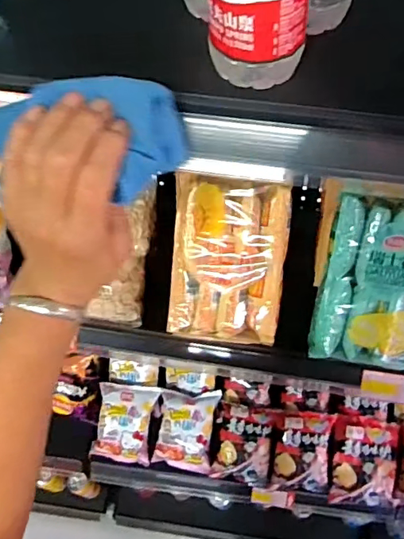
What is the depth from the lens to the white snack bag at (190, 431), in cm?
112.6
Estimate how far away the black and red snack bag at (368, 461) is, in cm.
110.8
